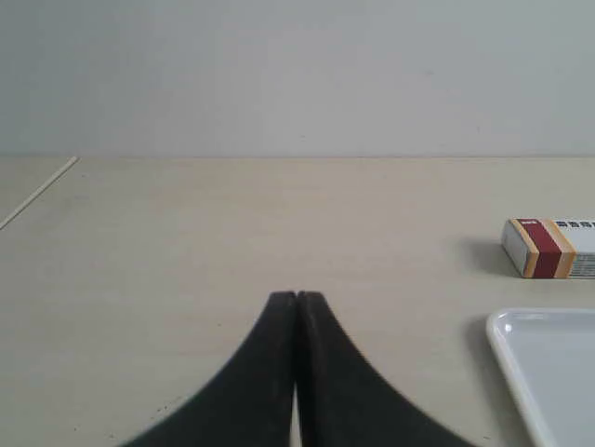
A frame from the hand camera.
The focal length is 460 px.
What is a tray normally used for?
A tray is normally used for holding or carrying things.
Find the depth of the tray at [521, 372]. [mm] A rough figure will do.
334mm
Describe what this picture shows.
A dark gripper reaches over a mostly bare light wood-coloured table, with a small red, cream and white box and a pale tray on the right side and a plain pale wall behind.
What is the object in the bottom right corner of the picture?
It is a shallow, light grey tray with rounded corners.
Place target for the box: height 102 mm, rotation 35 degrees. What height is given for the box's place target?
The height given is 102 mm.
